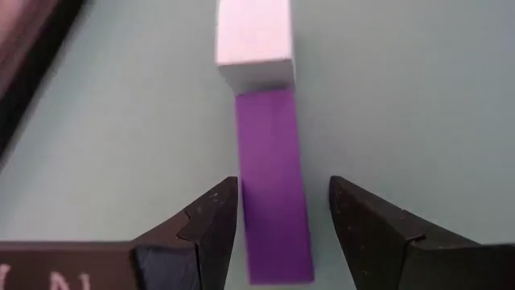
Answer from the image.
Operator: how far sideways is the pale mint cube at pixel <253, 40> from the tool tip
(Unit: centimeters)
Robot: Left by 1.2 cm.
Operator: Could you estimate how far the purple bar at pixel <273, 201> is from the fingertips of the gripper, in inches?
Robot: 0.5 in.
